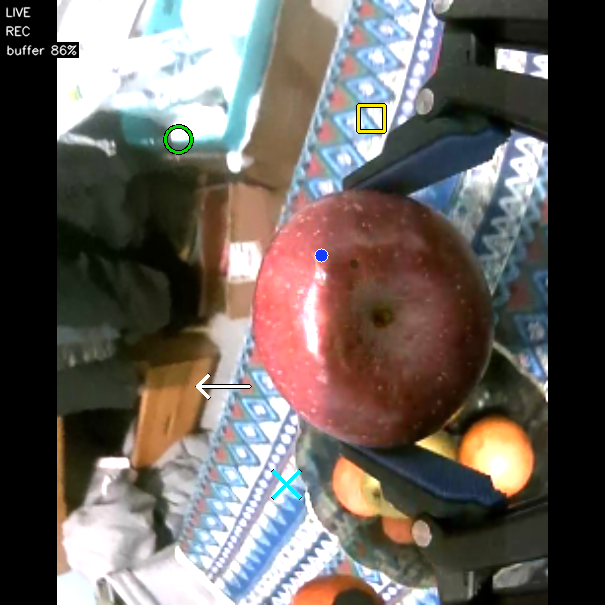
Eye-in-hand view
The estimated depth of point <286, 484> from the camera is 40.3 cm.
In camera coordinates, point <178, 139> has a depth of 48.4 cm.
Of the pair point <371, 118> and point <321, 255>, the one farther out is point <371, 118>.
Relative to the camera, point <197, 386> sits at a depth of 91.7 cm.
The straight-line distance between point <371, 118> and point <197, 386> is 78.8 cm.
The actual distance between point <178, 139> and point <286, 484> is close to 48.1 cm.
